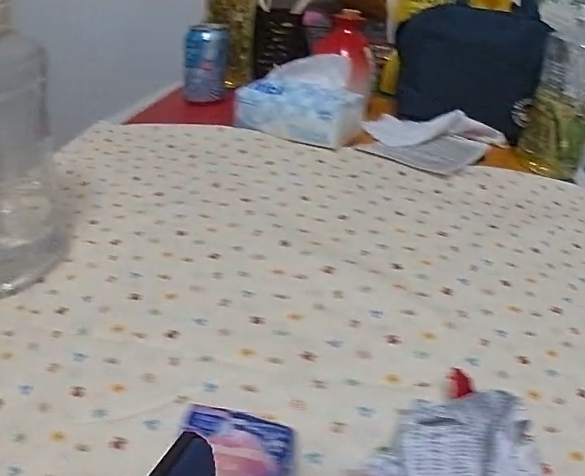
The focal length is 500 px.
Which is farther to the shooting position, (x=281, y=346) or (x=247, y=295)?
(x=247, y=295)

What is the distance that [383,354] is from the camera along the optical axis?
0.299 meters

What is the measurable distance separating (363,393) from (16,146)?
0.286 m

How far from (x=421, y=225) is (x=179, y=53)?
0.822 m

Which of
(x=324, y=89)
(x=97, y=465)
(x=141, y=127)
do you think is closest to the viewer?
(x=97, y=465)

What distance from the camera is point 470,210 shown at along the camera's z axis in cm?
47.5

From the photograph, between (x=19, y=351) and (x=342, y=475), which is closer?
(x=342, y=475)

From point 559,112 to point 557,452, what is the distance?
0.458 m

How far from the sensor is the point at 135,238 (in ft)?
1.315

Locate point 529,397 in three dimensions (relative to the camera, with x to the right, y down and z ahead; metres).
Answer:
(0.142, 0.097, 0.267)

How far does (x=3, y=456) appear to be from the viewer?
0.221 meters

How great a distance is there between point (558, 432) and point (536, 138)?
44.8cm

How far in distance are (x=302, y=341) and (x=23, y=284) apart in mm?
221

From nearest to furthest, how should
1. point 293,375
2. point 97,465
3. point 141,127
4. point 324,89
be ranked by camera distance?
point 97,465 < point 293,375 < point 324,89 < point 141,127

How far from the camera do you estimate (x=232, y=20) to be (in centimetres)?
75.0

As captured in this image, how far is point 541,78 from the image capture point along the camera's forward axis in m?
0.556

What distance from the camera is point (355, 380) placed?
0.280 metres

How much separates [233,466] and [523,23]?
0.646m

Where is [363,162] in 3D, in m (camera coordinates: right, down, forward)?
(0.077, -0.084, 0.546)

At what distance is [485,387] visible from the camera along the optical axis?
275 millimetres

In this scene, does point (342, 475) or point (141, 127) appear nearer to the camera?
point (342, 475)

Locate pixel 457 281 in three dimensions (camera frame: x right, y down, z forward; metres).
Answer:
(0.126, 0.032, 0.366)

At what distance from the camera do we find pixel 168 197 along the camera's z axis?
462 mm
